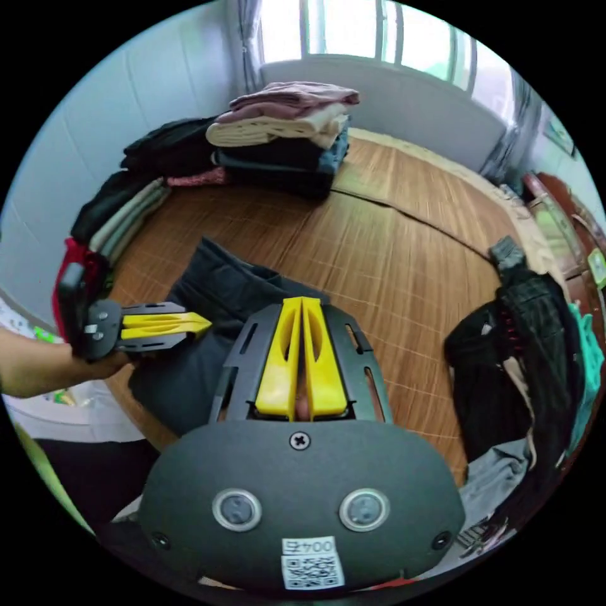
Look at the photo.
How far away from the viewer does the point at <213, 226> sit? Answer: Looks like 41.2 cm.
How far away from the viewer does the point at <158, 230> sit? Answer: Looks like 43.6 cm.
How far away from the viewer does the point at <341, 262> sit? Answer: Looks like 35.4 cm.
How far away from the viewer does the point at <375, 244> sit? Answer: Looks like 37.0 cm.
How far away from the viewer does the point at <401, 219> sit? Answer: Looks like 40.4 cm.
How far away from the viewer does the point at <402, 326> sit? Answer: Looks like 29.8 cm.
